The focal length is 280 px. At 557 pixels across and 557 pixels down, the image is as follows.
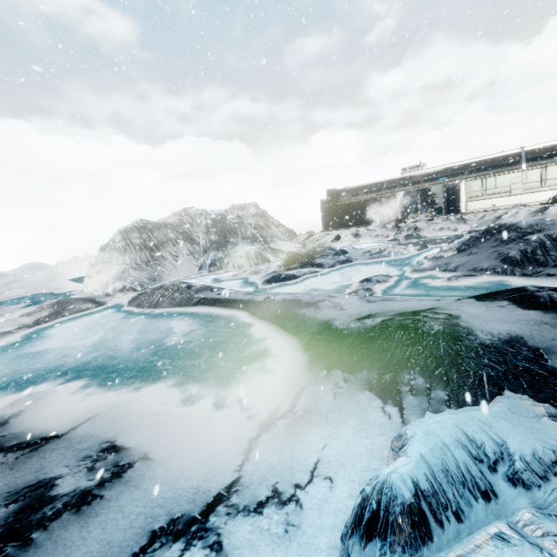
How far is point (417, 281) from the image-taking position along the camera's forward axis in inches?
432

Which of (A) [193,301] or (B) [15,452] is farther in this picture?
(A) [193,301]

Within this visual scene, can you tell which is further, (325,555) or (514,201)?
(514,201)

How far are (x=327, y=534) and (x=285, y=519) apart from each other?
44cm

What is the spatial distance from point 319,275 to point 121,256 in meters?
15.8

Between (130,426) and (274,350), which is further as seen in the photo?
(274,350)

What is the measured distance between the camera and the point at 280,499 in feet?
9.98

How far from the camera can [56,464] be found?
13.4 ft

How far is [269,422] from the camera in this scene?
444 centimetres

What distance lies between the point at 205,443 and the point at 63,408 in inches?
152

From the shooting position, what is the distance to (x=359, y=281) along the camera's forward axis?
11.8 meters

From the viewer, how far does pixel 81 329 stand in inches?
498

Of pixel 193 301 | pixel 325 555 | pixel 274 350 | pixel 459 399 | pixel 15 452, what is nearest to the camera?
pixel 325 555

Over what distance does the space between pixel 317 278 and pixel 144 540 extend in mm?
12615

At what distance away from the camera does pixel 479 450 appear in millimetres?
2520

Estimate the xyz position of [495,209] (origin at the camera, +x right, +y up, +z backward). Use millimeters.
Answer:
(16836, 5365, -21594)

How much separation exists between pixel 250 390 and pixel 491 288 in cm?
849

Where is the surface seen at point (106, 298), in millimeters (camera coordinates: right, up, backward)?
(-10849, -1236, -17578)

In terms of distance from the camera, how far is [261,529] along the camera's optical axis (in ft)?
9.04

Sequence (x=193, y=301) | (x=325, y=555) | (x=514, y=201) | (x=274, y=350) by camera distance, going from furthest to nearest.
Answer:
(x=514, y=201) > (x=193, y=301) > (x=274, y=350) > (x=325, y=555)

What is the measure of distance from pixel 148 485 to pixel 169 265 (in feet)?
69.3

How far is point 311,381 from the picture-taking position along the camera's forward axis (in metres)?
5.28

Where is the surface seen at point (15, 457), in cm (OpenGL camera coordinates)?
(-408, -277, -431)
